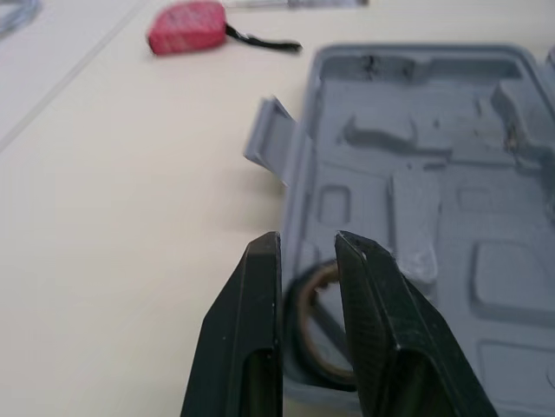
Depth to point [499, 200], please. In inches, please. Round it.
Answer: 6 inches from the camera.
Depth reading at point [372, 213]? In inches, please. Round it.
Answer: 6 inches, roughly.
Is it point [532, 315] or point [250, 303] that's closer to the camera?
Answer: Point [250, 303] is the nearer one.
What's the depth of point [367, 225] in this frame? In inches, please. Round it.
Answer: Roughly 5 inches.
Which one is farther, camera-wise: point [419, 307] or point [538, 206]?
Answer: Point [538, 206].
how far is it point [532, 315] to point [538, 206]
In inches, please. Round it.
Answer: That's roughly 2 inches.
